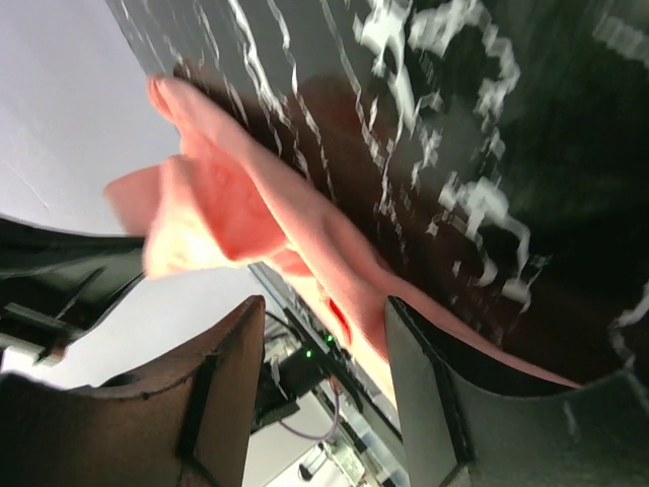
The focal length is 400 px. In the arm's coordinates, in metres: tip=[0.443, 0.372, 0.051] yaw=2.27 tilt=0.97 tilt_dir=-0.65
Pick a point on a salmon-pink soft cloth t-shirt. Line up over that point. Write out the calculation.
Salmon-pink soft cloth t-shirt: pixel (221, 203)
Spot straight below the gripper: (406, 245)
Gap right in the image ≈ -0.105 m
Gap up in the image ≈ -0.053 m (as if seen from straight overhead; perspective puts the point's pixel above the landing spot)
Image right, in the arm's axes = (cos(yaw), sin(yaw)) = (cos(2.27), sin(2.27)) = (-0.644, 0.765)
Image up, in the arm's axes = (-sin(yaw), cos(yaw)) = (-0.765, -0.644)
Move = gap right × image right + gap up × image up = -0.105 × (-0.644, 0.765) + (-0.053) × (-0.765, -0.644) = (0.108, -0.046) m
Target = tip + move = (0.443, 0.372) + (0.108, -0.046) = (0.551, 0.326) m
Length of the move = √(0.108² + (-0.046)²) = 0.117 m
Already lined up (within 0.02 m)? 0.117 ≥ 0.02, so no
